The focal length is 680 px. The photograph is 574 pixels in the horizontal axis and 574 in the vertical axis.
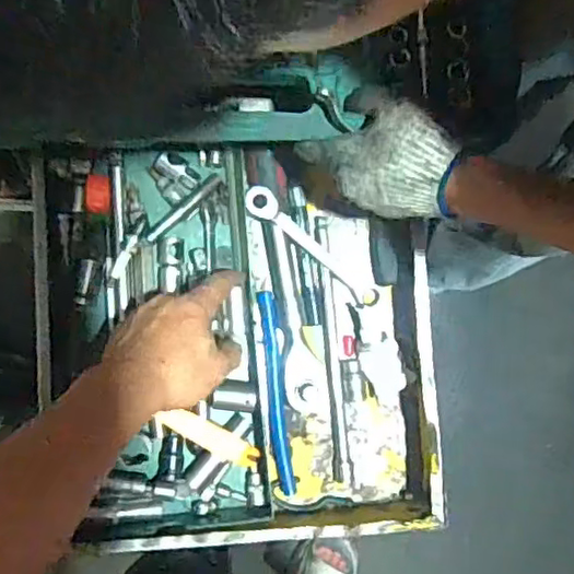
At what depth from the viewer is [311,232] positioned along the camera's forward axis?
658 millimetres

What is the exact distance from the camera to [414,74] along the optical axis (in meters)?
0.56

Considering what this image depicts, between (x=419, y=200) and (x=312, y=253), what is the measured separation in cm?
16.4

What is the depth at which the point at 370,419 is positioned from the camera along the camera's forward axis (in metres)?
0.66

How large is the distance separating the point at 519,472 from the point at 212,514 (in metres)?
1.08

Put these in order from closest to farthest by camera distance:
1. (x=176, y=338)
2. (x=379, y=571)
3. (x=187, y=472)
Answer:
(x=176, y=338) → (x=187, y=472) → (x=379, y=571)

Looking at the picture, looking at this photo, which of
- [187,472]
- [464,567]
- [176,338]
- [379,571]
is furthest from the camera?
[464,567]

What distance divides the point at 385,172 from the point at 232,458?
0.30 m

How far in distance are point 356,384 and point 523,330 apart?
898 millimetres

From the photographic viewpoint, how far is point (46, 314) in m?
0.57

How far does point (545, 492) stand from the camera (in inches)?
59.62

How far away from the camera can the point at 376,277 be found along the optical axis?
666mm

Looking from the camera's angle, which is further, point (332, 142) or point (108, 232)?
point (108, 232)

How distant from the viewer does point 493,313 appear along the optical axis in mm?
1421

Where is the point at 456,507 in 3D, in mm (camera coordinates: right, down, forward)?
(373, 486, 1520)

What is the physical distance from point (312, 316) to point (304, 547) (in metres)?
0.83

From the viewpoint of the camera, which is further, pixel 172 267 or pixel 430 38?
pixel 172 267

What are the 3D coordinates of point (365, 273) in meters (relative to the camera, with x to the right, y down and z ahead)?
(0.076, -0.013, 0.665)

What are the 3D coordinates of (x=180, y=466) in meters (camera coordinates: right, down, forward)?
(-0.098, 0.165, 0.628)

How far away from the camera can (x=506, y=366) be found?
1.46 meters

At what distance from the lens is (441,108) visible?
56.5 cm

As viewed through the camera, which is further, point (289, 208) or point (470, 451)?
point (470, 451)

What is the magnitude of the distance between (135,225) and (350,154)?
0.734ft
